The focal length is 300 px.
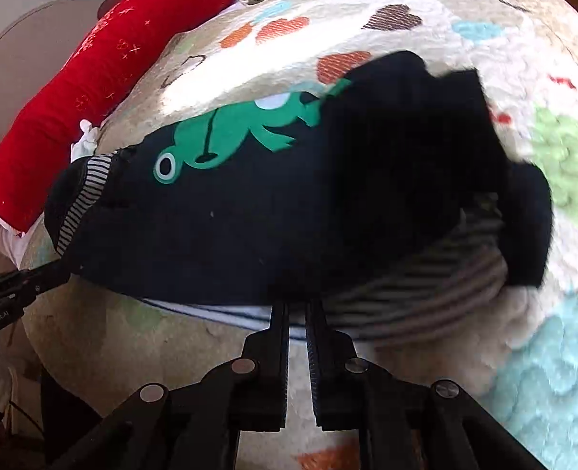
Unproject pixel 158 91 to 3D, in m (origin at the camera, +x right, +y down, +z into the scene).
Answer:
(-0.235, -0.257, 0.445)

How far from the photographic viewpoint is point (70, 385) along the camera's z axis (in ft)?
0.670

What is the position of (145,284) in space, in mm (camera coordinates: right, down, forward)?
(-98, 34, 182)

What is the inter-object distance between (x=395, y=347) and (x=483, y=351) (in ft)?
0.128

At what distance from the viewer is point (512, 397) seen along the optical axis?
0.080 meters

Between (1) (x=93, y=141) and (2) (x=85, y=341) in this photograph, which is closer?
(2) (x=85, y=341)

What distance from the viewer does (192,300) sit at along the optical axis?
16.5 cm

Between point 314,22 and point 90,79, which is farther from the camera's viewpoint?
point 90,79

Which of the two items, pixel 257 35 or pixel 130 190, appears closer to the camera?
pixel 130 190

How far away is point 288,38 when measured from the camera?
0.320 meters

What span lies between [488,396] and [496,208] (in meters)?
0.081

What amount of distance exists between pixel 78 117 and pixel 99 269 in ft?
1.666

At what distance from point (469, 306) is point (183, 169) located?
199 millimetres

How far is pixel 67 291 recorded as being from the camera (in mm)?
264

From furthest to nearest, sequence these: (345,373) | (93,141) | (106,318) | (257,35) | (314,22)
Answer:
1. (93,141)
2. (257,35)
3. (314,22)
4. (106,318)
5. (345,373)

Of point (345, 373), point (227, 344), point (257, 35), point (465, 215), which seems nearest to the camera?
point (345, 373)

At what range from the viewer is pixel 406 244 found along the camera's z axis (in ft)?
0.392

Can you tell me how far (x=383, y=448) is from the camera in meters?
0.047

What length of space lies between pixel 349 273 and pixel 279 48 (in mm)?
312

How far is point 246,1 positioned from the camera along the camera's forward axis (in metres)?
0.559

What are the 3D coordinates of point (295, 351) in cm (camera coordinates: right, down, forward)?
(0.3, 5.6, 13.3)

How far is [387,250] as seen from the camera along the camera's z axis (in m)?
0.123

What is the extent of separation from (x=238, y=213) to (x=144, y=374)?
0.425ft
